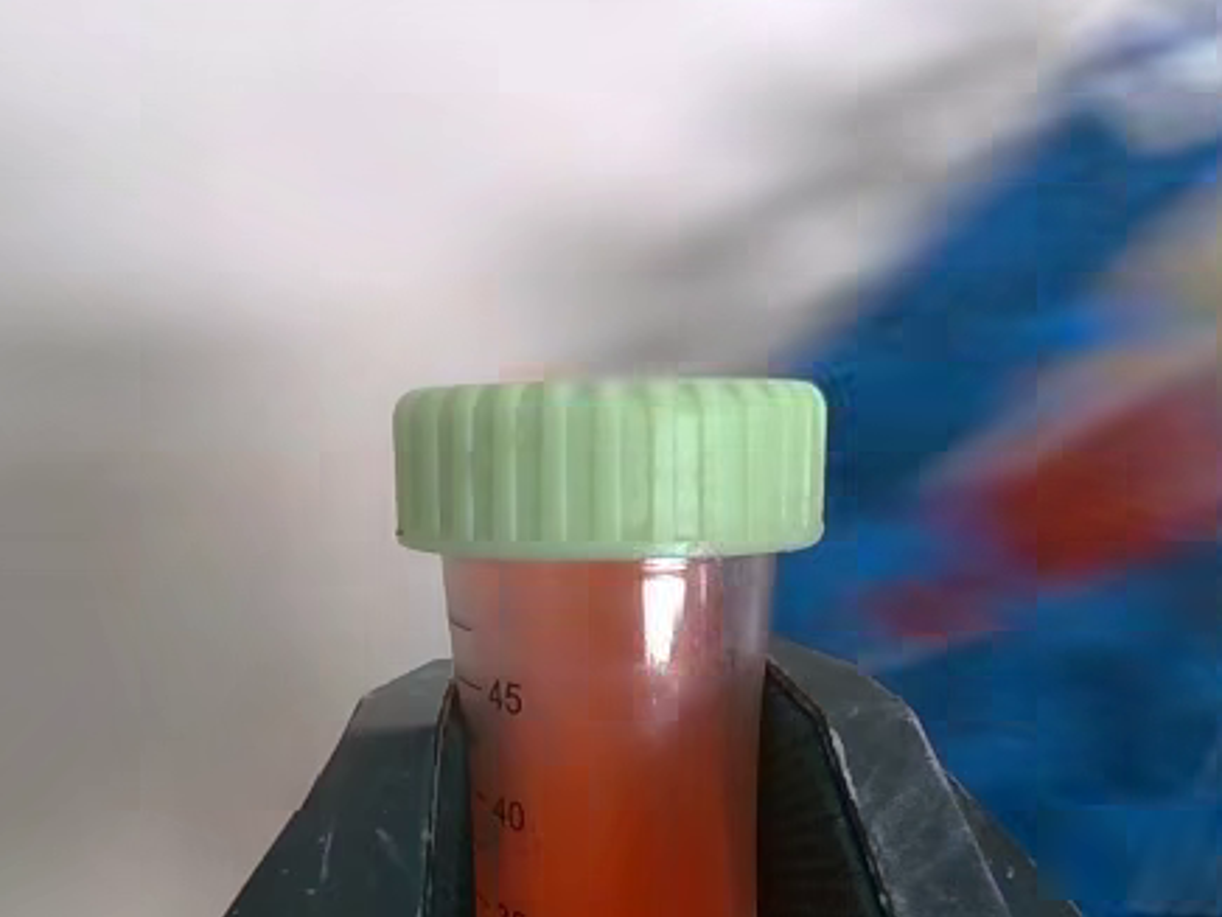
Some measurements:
Please tell me how long the green cap at pixel column 550, row 466 is. Answer in inches.
Answer:
1.3 inches
Measure the width of the green cap at pixel column 550, row 466 from the image. Answer in inches.
Answer:
0.5 inches
